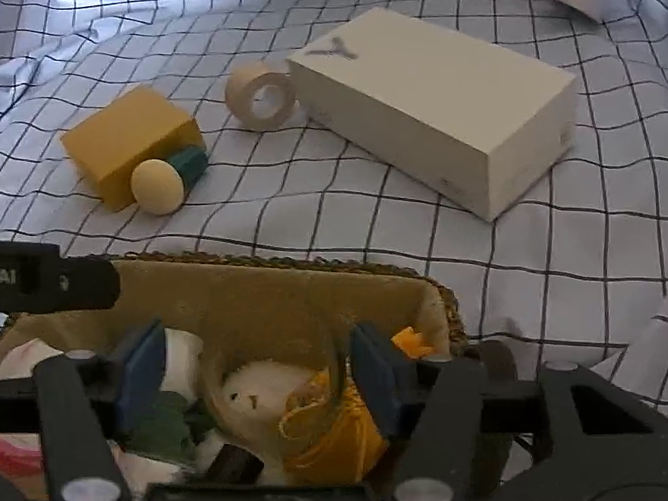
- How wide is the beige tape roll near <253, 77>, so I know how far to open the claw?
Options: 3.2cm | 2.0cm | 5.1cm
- 5.1cm
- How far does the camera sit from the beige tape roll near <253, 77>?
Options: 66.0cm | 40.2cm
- 40.2cm
